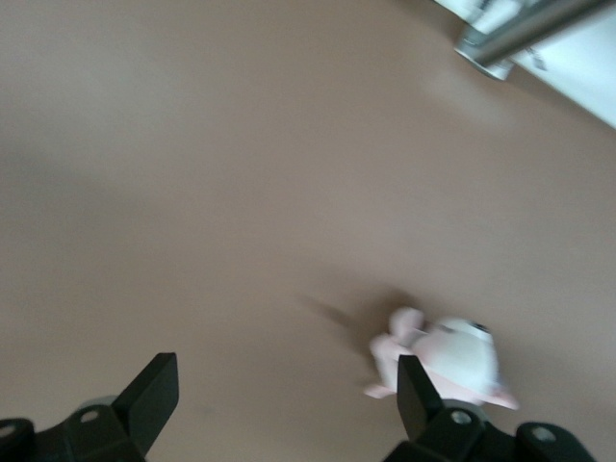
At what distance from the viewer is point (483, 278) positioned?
1.931 ft

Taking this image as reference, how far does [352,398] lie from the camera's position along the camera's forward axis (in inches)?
22.95

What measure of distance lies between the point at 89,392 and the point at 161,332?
0.434 ft

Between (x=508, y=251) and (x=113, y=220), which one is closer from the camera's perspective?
(x=113, y=220)

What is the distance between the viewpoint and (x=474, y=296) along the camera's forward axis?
59.1cm

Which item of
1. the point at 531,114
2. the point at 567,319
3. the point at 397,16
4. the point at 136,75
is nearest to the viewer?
the point at 136,75

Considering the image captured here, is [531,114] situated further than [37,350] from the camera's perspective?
Yes

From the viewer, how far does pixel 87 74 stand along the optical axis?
1.542 ft

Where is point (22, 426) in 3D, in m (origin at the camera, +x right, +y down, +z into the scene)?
(-0.079, 0.052, 0.101)

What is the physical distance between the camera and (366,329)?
1.873 ft

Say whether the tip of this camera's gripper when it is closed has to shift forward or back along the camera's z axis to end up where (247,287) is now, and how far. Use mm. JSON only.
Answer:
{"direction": "forward", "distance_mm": 372}

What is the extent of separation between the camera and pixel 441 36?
0.526 meters

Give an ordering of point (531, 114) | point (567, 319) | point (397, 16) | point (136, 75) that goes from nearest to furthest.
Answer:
point (136, 75) < point (397, 16) < point (531, 114) < point (567, 319)

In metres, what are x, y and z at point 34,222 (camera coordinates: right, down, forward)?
(-0.363, -0.016, 0.485)

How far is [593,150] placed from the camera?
1.913 ft

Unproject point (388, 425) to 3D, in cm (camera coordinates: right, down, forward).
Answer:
(12.5, 30.8, 59.8)

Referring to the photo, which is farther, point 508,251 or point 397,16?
point 508,251

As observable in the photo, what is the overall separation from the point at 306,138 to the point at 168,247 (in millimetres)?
243

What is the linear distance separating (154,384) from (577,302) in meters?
0.704

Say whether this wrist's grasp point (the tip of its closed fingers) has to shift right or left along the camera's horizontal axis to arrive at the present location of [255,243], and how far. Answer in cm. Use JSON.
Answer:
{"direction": "left", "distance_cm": 6.8}

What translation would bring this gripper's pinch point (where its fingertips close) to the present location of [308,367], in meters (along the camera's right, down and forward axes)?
(0.006, 0.138, 0.401)

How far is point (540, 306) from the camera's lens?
0.610 meters

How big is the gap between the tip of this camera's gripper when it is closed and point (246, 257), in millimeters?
376

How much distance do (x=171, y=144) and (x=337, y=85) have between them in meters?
0.239

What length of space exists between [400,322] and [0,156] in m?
0.585

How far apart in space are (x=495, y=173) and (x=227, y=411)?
541 millimetres

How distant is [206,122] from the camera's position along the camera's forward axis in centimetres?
49.8
